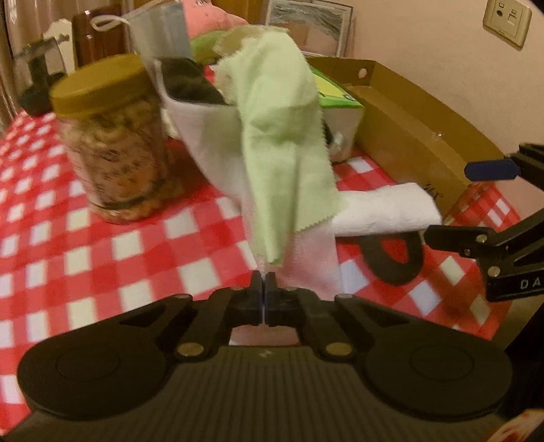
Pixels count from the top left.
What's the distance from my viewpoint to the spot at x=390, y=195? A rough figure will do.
0.21 m

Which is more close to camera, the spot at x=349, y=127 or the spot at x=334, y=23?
The spot at x=349, y=127

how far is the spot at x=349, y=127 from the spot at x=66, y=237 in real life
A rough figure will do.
0.32 m

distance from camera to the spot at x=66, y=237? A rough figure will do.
0.20 m

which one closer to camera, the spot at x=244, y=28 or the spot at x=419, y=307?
The spot at x=419, y=307

